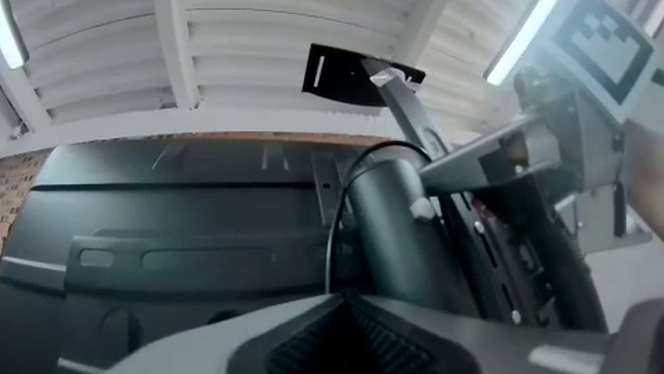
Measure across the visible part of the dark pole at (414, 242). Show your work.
Physical span ≈ 4.8 cm
Edge pixels: (367, 263), (443, 230)
Apparent span = sqrt((443 - 367)^2 + (263 - 230)^2) = 83 px
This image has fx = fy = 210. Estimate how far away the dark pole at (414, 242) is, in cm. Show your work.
Distance = focal length * physical span / apparent span = 210 * 4.8 / 83 = 12.1 cm
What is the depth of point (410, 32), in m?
1.128
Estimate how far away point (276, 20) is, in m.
1.021
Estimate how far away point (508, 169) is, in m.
0.104
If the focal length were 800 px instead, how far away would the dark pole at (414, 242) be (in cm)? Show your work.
Distance = focal length * physical span / apparent span = 800 * 4.8 / 83 = 46.3 cm
